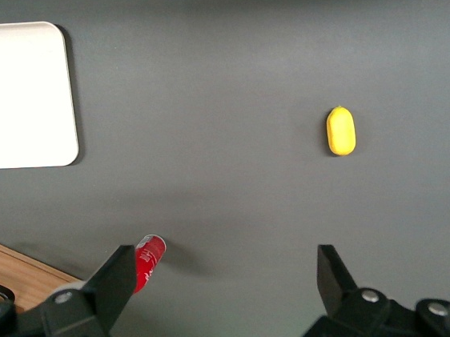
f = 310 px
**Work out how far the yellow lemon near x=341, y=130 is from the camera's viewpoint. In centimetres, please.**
About 52 centimetres from the camera.

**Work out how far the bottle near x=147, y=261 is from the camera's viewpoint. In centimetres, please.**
About 54 centimetres from the camera.

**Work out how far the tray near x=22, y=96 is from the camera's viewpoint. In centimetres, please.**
About 58 centimetres from the camera.

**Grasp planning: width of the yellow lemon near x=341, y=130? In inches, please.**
My estimate is 2 inches.

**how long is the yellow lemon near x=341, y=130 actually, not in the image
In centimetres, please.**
It measures roughly 9 centimetres.

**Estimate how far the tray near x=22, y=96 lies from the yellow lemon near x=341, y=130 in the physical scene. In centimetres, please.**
About 59 centimetres apart.

